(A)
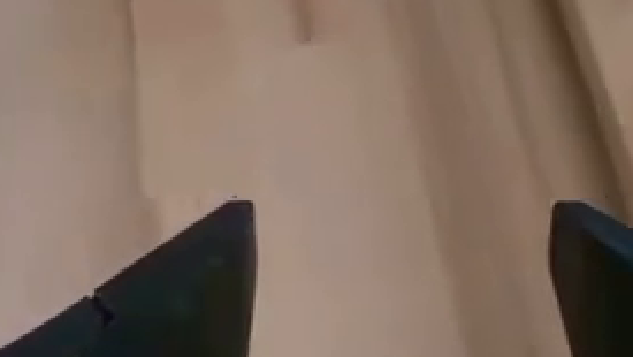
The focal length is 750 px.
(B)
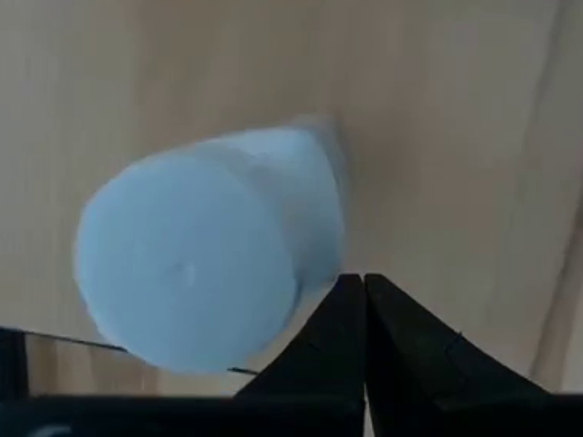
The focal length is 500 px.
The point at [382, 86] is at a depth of 151 millimetres.
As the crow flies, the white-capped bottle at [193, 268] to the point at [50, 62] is 118 millimetres.
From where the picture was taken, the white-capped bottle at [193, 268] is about 83 millimetres away.
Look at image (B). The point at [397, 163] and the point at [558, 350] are 121 millimetres apart.
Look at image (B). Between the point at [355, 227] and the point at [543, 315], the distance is 102 millimetres.
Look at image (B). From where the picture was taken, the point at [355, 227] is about 163 millimetres away.
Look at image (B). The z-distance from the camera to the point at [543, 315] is 205 millimetres.
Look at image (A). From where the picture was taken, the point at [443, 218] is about 308 millimetres away.
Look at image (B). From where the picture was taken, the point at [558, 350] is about 208 millimetres away.
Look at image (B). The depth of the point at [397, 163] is 156 millimetres.
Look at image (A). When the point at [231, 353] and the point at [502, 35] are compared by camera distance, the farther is the point at [502, 35].
